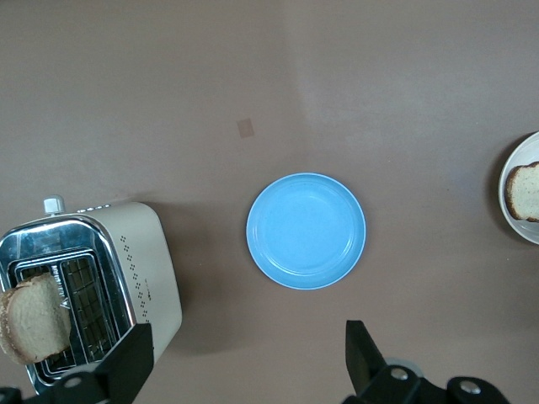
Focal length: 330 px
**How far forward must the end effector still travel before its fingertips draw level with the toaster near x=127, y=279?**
Around 24.5 cm

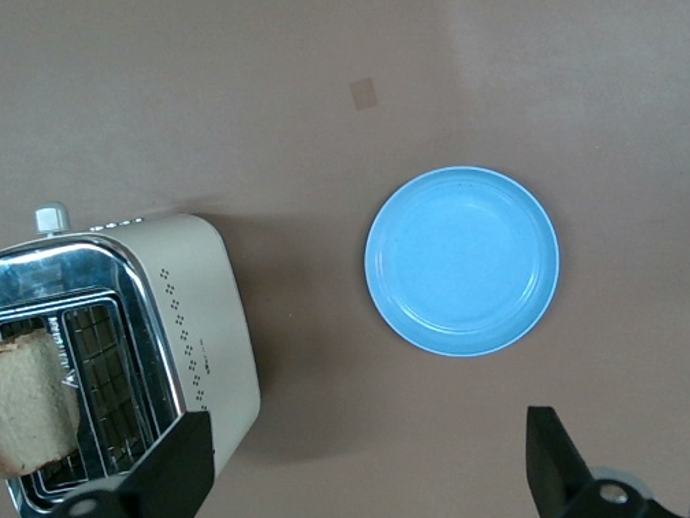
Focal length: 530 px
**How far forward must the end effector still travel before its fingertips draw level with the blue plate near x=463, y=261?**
Around 39.5 cm

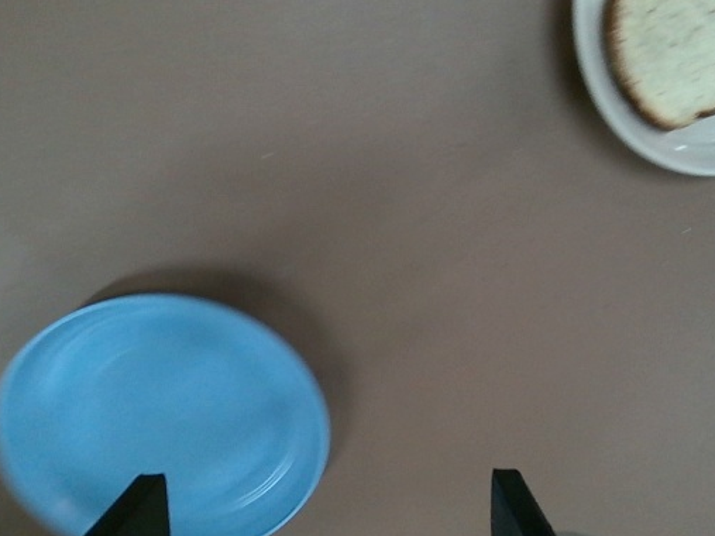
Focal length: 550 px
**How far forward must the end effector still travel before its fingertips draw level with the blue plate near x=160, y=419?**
Around 18.5 cm

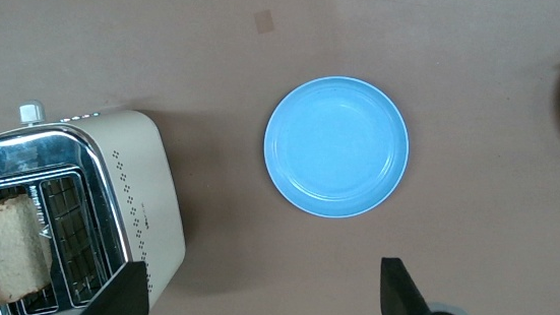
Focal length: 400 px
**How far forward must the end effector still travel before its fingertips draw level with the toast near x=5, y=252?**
Around 21.2 cm

